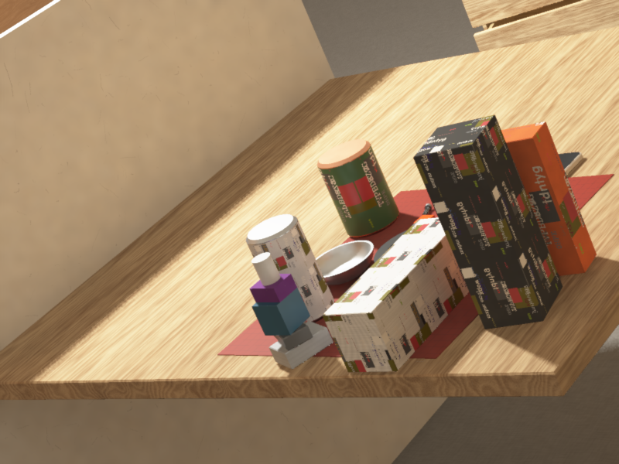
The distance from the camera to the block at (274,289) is 1.78 m.
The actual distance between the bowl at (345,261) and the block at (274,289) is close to 0.25 m.
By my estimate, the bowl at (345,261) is 2.02 m from the camera.
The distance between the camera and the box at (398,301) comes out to 1.71 m.
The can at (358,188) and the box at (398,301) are 0.37 m apart.
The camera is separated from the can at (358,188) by 2.05 m.
